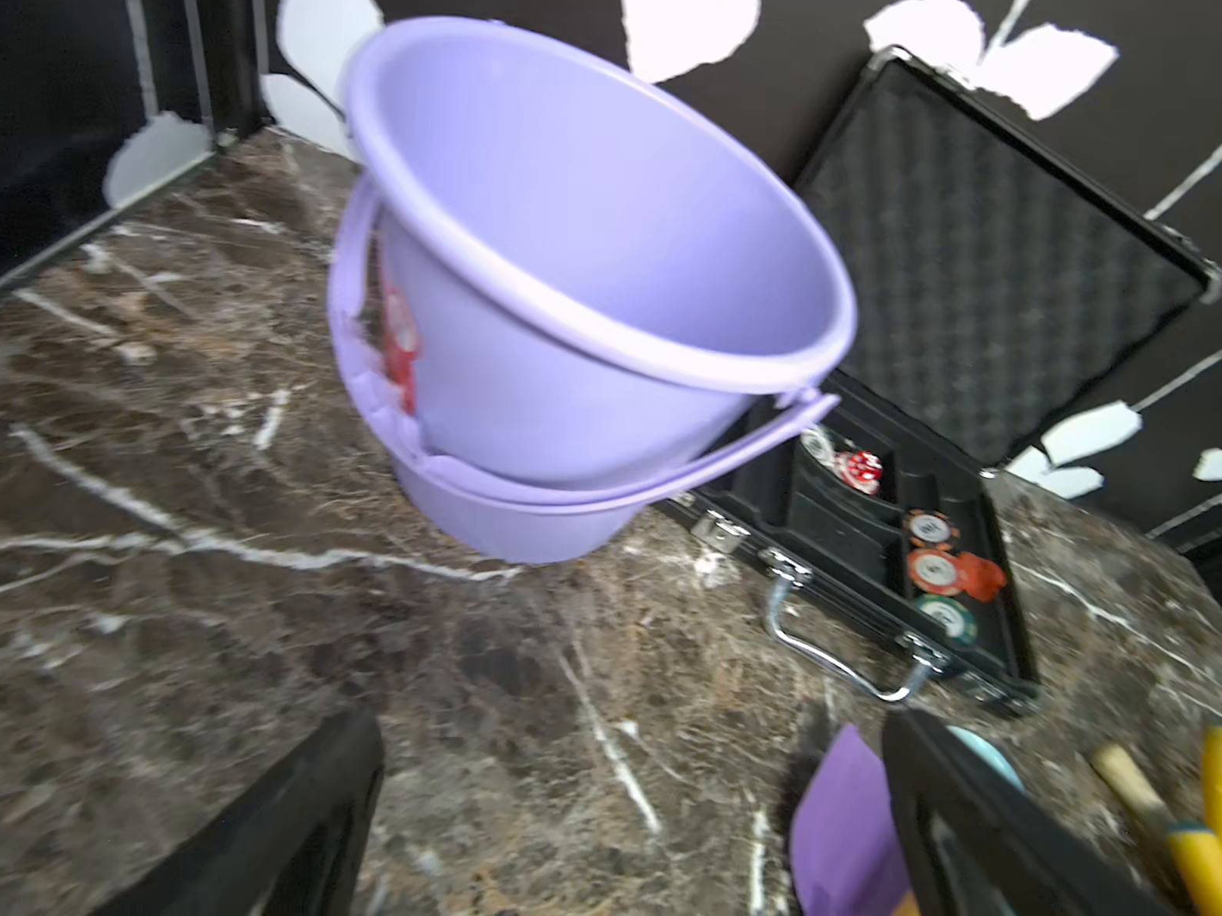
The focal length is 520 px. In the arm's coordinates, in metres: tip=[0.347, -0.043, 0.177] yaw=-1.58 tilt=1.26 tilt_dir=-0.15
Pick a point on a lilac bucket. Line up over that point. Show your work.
Lilac bucket: pixel (580, 267)
Going straight down, the gripper lands at: (457, 857)
Offset right in the image ~ -0.001 m
Offset up in the image ~ 0.265 m
Image right, in the arm's axes = (cos(yaw), sin(yaw)) = (cos(-1.58), sin(-1.58)) = (-0.009, -1.000)
Image up, in the arm's axes = (-sin(yaw), cos(yaw)) = (1.000, -0.009)
Move = offset right * image right + offset up * image up = -0.001 * (-0.009, -1.000) + 0.265 * (1.000, -0.009) = (0.265, -0.001) m
Goal = tip + move = (0.347, -0.043) + (0.265, -0.001) = (0.612, -0.044) m
Distance to move = sqrt(0.265**2 + (-0.001)**2) = 0.265 m
Lined up before moving (within 0.02 m)? 0.265 >= 0.02, so no
